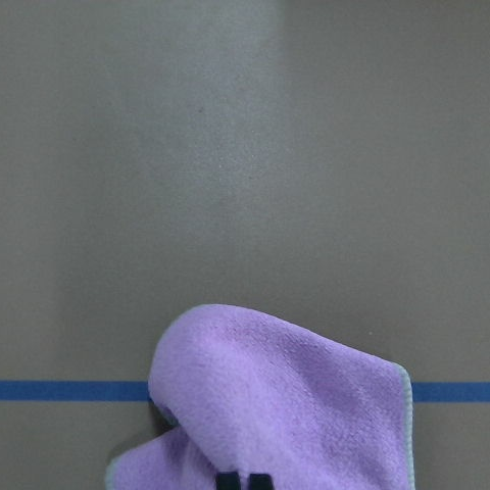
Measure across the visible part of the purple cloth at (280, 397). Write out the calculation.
Actual size ≈ 12.7 cm
Endpoints: (152, 397), (410, 397)
Size in the image = 410 - 152 = 258 px
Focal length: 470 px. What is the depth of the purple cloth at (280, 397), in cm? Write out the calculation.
Distance from the camera = focal length * actual size / size in the image = 470 * 12.7 / 258 = 23.1 cm
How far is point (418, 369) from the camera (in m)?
0.249
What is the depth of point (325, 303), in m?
0.258
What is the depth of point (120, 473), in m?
0.225
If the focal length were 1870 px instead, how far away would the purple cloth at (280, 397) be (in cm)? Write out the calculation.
Distance from the camera = focal length * actual size / size in the image = 1870 * 12.7 / 258 = 92.1 cm
